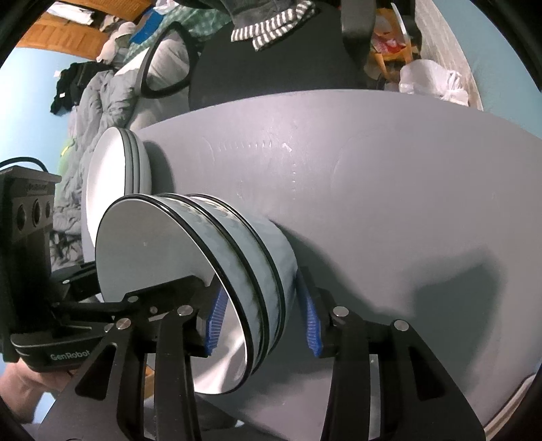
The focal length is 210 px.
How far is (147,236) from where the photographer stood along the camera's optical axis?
13.1cm

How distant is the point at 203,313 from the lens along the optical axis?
0.242 feet

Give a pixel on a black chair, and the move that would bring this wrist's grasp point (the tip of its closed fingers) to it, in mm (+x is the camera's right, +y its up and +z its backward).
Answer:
(271,68), offset (17, 373, -245)

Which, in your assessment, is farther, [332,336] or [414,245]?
[414,245]

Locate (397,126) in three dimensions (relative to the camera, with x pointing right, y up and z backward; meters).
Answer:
(0.088, 0.061, -0.105)

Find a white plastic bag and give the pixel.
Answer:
[430, 81]

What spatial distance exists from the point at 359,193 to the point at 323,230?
0.112 feet

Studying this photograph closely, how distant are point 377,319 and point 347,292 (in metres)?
0.031

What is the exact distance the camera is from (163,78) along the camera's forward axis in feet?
2.367

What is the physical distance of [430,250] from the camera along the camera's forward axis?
0.099 meters

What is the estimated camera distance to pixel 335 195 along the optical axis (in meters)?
0.130

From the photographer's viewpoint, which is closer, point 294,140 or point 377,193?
point 377,193

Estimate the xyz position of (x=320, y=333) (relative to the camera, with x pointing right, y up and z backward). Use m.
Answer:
(0.021, -0.042, -0.067)

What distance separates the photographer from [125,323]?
0.203 ft

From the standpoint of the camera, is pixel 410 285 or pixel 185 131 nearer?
pixel 410 285

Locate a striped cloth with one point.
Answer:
[271, 26]

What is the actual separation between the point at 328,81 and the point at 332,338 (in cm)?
41.0

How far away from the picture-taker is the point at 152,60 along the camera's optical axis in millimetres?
664

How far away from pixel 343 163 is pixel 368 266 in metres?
0.069

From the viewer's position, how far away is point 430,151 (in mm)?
96
